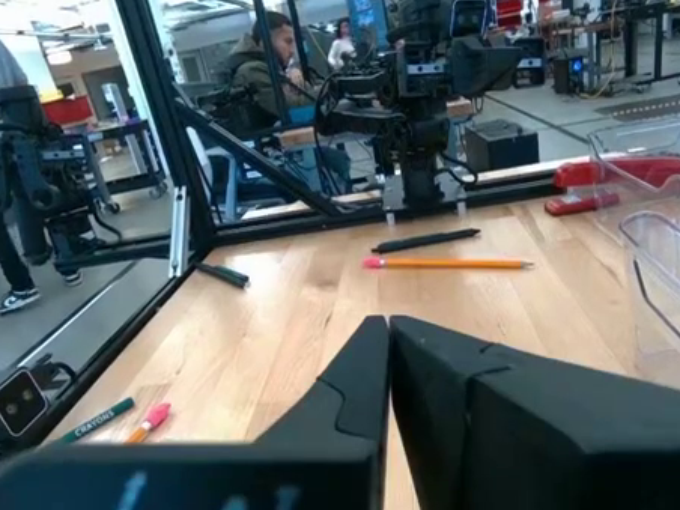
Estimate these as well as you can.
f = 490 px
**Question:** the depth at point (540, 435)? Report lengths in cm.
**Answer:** 5.0 cm

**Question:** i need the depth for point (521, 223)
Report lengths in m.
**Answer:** 0.620 m

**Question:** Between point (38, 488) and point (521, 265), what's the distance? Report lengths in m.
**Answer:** 0.524 m

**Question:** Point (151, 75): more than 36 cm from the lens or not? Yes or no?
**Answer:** Yes

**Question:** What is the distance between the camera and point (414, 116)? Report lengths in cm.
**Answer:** 68.1 cm

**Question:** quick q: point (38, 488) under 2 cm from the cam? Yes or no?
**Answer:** No

